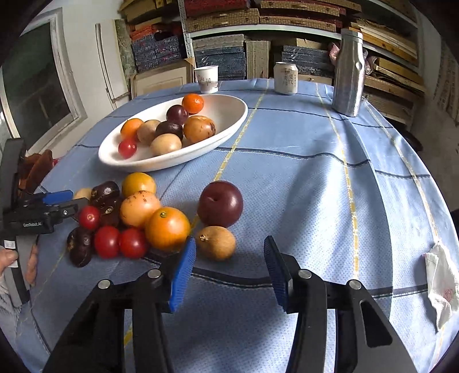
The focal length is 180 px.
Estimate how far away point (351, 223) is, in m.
0.137
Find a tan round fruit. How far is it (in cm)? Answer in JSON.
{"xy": [139, 206], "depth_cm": 13.8}
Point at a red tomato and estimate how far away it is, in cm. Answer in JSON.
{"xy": [132, 241], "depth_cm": 12.7}
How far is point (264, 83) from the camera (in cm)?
47.8
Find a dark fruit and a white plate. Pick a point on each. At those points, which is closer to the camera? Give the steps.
Dark fruit: pixel (220, 205), depth ≈ 13.3 cm
White plate: pixel (227, 112), depth ≈ 29.3 cm
Depths: 13.3 < 29.3
Answer: dark fruit
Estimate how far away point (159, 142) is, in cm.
19.5
